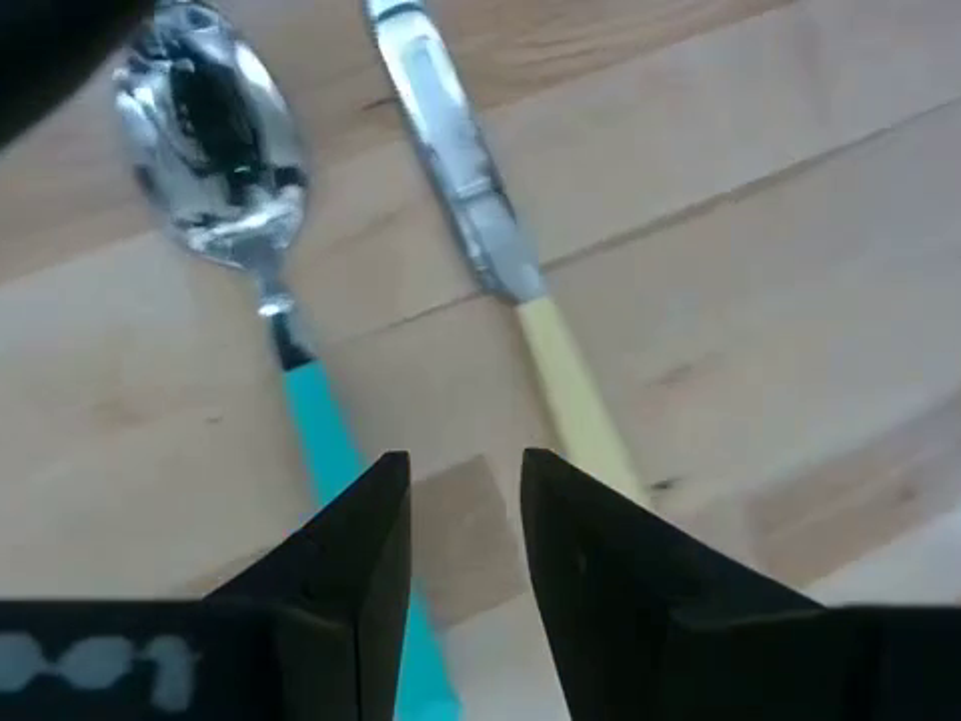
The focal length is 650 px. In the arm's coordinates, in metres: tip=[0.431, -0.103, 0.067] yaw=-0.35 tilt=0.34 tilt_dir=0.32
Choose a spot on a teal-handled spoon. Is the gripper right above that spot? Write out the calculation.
Teal-handled spoon: at (295, 391)
Going straight down, the gripper lands at: (382, 402)
Gap right in the picture ≈ -0.025 m
Gap up in the picture ≈ 0.006 m
Picture right, in the arm's axes = (cos(yaw), sin(yaw)) = (cos(-0.35), sin(-0.35)) = (0.939, -0.343)
Picture up, in the arm's axes = (-sin(yaw), cos(yaw)) = (0.343, 0.939)
Move = gap right × picture right + gap up × picture up = -0.025 × (0.939, -0.343) + 0.006 × (0.343, 0.939) = (-0.021, 0.014) m
Target = tip + move = (0.431, -0.103) + (-0.021, 0.014) = (0.410, -0.089) m
Distance to move = √((-0.021)² + 0.014²) = 0.025 m
Lined up (within 0.02 m)? 0.025 ≥ 0.02, so no
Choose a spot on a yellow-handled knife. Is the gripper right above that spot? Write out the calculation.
Yellow-handled knife: at (541, 361)
Going straight down, the gripper lands at: (382, 402)
Gap right in the picture ≈ 0.042 m
Gap up in the picture ≈ 0.010 m
Picture right, in the arm's axes = (cos(yaw), sin(yaw)) = (cos(-0.35), sin(-0.35)) = (0.939, -0.343)
Picture up, in the arm's axes = (-sin(yaw), cos(yaw)) = (0.343, 0.939)
Move = gap right × picture right + gap up × picture up = 0.042 × (0.939, -0.343) + 0.010 × (0.343, 0.939) = (0.043, -0.005) m
Target = tip + move = (0.431, -0.103) + (0.043, -0.005) = (0.474, -0.108) m
Distance to move = √(0.043² + (-0.005)²) = 0.043 m
Lined up (within 0.02 m)? 0.043 ≥ 0.02, so no
